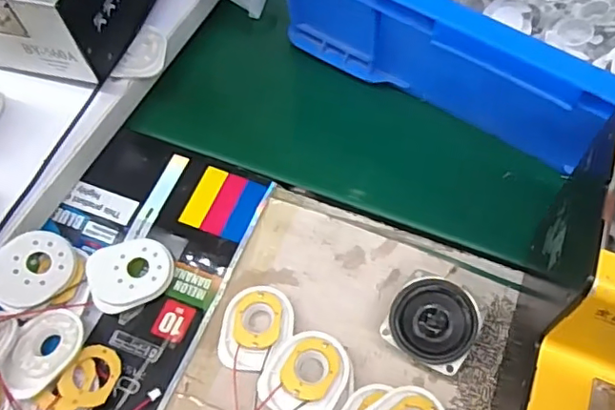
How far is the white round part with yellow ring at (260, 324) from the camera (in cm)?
38.7
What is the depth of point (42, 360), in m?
0.367
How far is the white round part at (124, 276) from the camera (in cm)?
40.3
